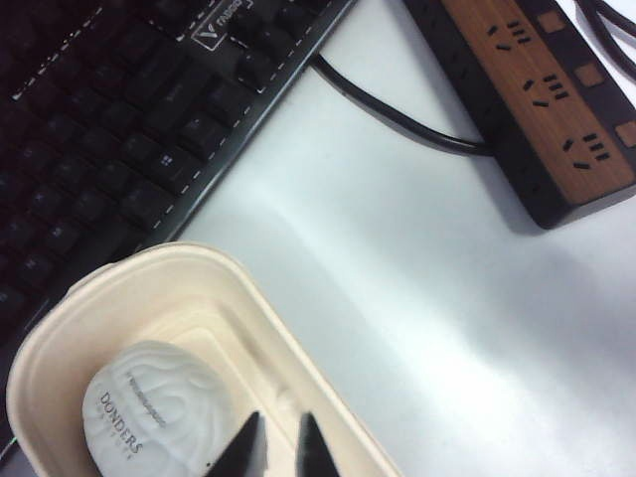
Question: So how far away from us is point (66, 215) in this picture?
1. 22.5 centimeters 2. 35.7 centimeters 3. 56.7 centimeters
Answer: 1

Question: So how far away from us is point (214, 109) in this picture?
1. 51.5 centimeters 2. 24.4 centimeters 3. 11.6 centimeters
Answer: 2

Question: So how far away from us is point (278, 150) in this picture?
1. 52.9 centimeters 2. 7.9 centimeters 3. 14.9 centimeters 4. 28.1 centimeters
Answer: 4

